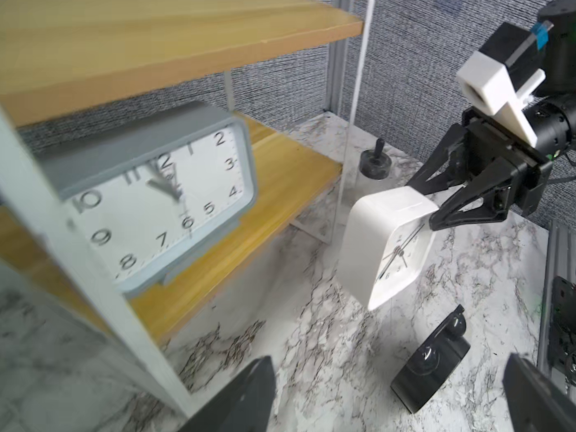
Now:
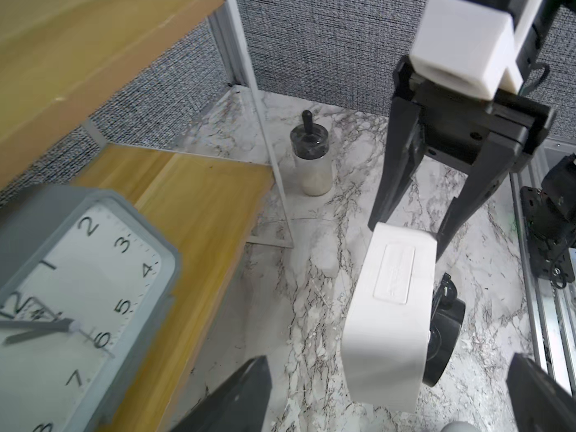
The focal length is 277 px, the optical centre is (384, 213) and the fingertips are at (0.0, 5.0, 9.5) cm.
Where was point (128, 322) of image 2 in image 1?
[206, 221]
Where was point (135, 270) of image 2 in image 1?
[227, 188]
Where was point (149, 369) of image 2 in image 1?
[201, 265]
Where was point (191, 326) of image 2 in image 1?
[243, 247]
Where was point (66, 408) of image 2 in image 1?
[147, 255]
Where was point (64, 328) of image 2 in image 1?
[177, 196]
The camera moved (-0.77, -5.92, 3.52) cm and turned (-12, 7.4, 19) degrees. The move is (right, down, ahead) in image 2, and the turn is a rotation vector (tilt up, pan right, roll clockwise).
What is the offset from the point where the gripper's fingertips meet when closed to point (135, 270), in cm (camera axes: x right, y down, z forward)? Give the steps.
Same point in image 1: (227, 188)
Lens distortion: small
With the camera's turn undone = (227, 188) rotated by (12, -7.4, -19) degrees = (162, 190)
Shift in y = 190 - 270 = -80 px
Pixels from centre = 190 - 213 = -23 px
Depth = (focal length × move down - pixels from centre × move ahead) / shift = (277 × (-5.92) - (-23) × 3.52) / (-80) = (-1639.84 - (-80.96)) / (-80) = -1558.88 / (-80) = 19.5 cm
Right of the camera ≈ -17.6 cm
Down from the camera ≈ 3.8 cm
Offset = (right, down, depth) - fingertips = (-17.6, 3.8, 19.5) - (0.0, 5.0, 9.5) = (-17.6, -1.2, 10.0) cm
Is that point where the fingertips would close? no
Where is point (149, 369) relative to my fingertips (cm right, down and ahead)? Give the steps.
Same point in image 1: (201, 265)
Lens distortion: small
With the camera's turn undone = (201, 265) rotated by (12, -7.4, -19) degrees = (174, 275)
Shift in y = 275 - 369 = -94 px
Pixels from centre = 275 - 213 = 62 px
Depth = (focal length × move down - pixels from centre × move ahead) / shift = (277 × (-5.92) - 62 × 3.52) / (-94) = (-1639.84 - 218.24) / (-94) = -1858.08 / (-94) = 19.8 cm
Right of the camera ≈ -17.0 cm
Down from the camera ≈ 10.5 cm
Offset = (right, down, depth) - fingertips = (-17.0, 10.5, 19.8) - (0.0, 5.0, 9.5) = (-17.0, 5.5, 10.3) cm
Is that point where the fingertips would close? no
